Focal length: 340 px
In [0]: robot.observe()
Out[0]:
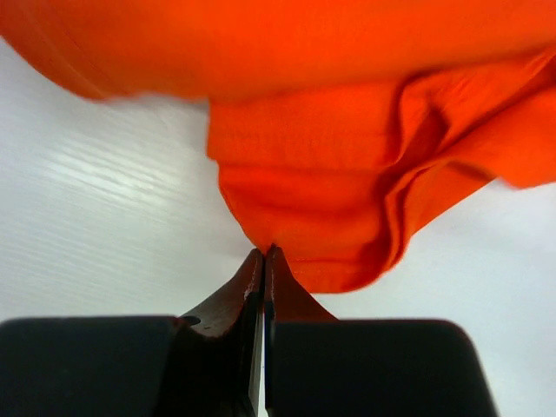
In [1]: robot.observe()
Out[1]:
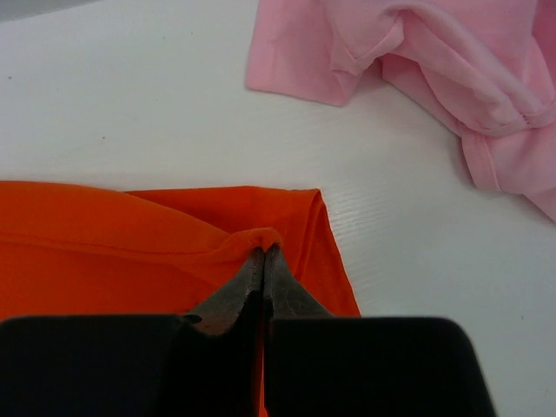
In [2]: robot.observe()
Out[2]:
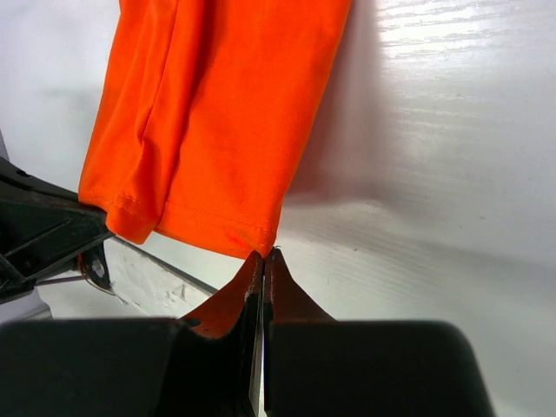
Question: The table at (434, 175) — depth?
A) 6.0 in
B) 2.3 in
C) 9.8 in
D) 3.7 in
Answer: A

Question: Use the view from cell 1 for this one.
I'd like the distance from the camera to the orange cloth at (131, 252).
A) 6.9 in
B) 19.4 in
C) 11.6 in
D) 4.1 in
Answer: A

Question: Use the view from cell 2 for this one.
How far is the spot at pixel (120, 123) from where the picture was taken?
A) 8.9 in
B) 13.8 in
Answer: A

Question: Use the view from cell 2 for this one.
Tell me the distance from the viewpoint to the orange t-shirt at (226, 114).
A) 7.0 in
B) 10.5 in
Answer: A

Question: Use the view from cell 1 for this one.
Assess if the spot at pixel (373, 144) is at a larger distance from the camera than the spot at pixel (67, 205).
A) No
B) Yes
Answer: B

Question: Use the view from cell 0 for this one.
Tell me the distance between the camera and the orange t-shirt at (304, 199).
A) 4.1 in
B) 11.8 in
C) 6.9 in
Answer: C

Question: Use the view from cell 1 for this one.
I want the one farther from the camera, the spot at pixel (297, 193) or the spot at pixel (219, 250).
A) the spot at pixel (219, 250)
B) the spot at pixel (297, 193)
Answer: B

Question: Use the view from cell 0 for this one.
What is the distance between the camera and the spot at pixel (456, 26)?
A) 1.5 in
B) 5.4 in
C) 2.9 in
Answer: B

